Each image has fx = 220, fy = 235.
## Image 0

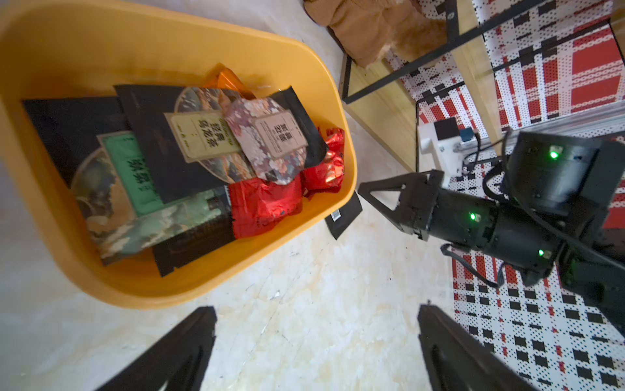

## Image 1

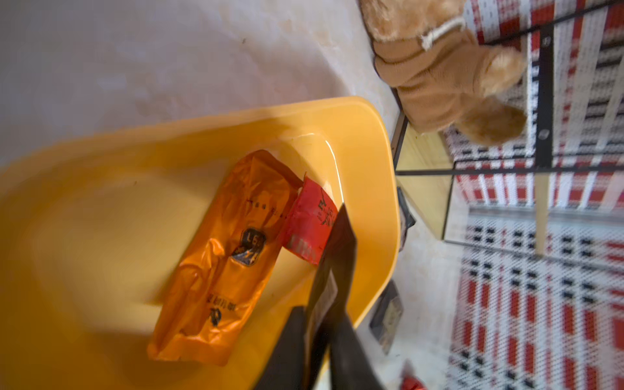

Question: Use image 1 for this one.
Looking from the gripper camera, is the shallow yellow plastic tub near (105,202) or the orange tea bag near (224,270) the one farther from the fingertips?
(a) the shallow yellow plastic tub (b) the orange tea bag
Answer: a

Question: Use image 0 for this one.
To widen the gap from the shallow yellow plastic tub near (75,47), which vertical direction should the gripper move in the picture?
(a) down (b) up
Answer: a

